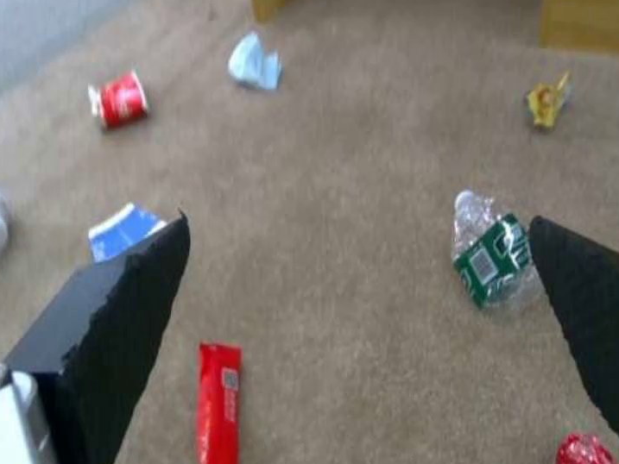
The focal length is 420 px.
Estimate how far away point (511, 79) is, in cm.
75.5
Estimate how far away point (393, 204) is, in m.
0.62
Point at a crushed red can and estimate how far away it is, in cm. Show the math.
Position in the image: (117, 103)
Opposite edges: (91, 110), (143, 92)
Span in the image = √((143 − 91)² + (110 − 92)²) = 55 px
True span ≈ 10.8 cm
Distance from the camera = focal length × true span / span in the image = 420 × 10.8 / 55 = 82.5 cm
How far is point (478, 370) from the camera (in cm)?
45.0
